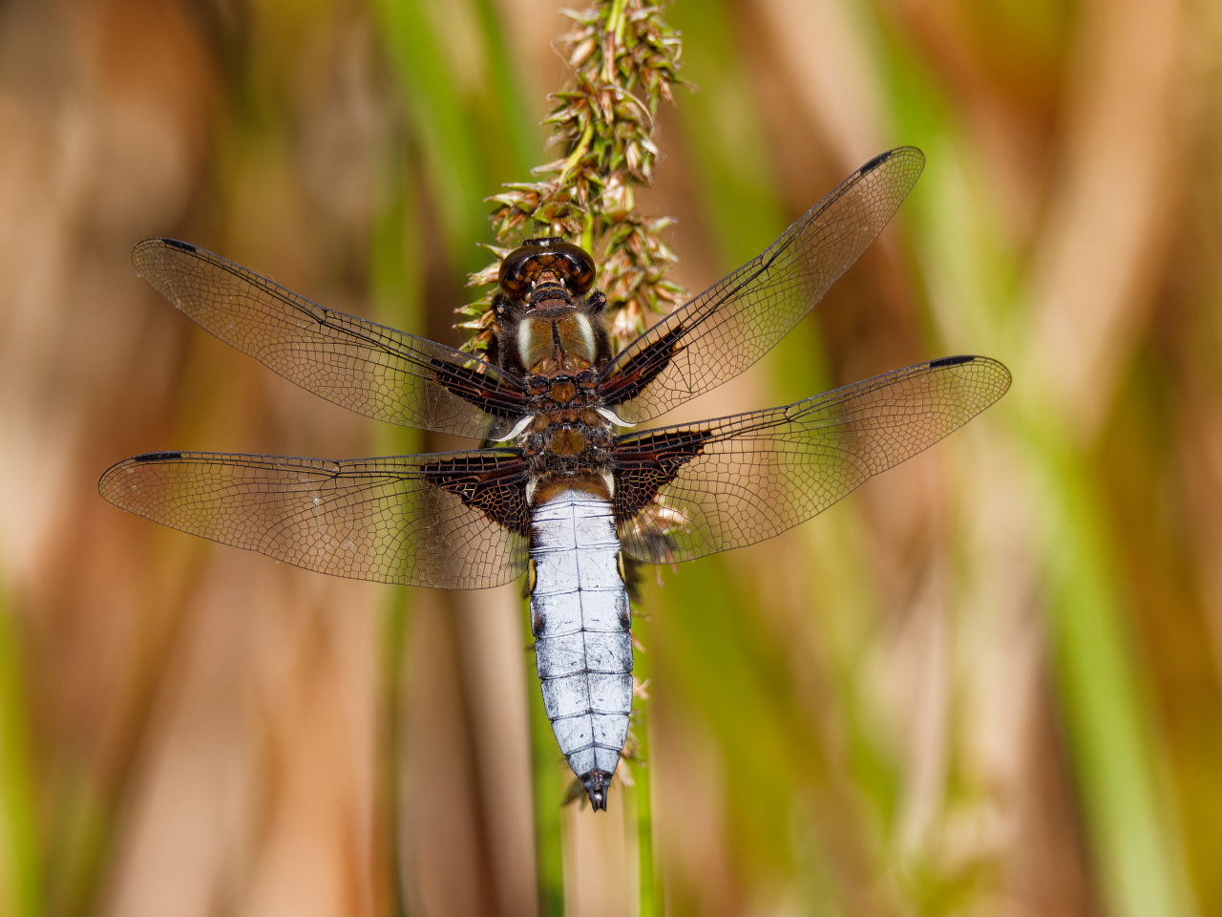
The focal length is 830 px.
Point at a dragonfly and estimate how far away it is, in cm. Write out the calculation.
Position in the image: (558, 440)
Edges: (99, 489), (1003, 392)
Size in the image = √((1003 − 99)² + (489 − 392)²) = 909 px
True size ≈ 7.2 cm
Distance from the camera = focal length × true size / size in the image = 830 × 7.2 / 909 = 6.6 cm
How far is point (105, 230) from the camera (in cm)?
8.8
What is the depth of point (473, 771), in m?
0.08
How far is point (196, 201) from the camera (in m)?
0.09
